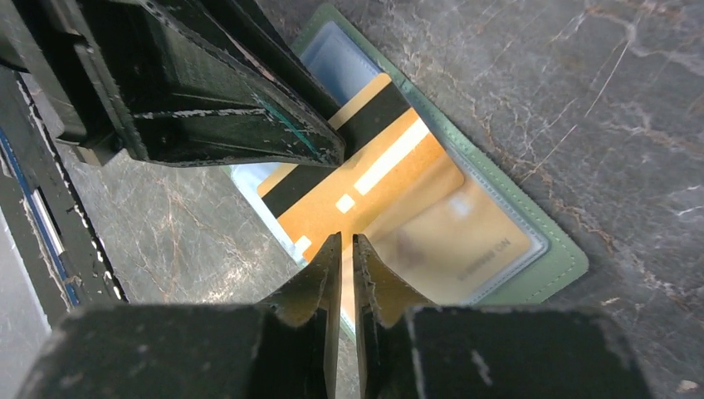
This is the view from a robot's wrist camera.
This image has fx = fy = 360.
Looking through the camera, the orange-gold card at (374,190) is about 15.4 cm away.
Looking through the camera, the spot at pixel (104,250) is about 28.3 cm away.
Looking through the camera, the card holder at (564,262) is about 12.7 cm away.
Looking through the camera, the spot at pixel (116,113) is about 13.0 cm away.
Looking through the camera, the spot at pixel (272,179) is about 17.3 cm away.
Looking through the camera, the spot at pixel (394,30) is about 15.7 cm away.
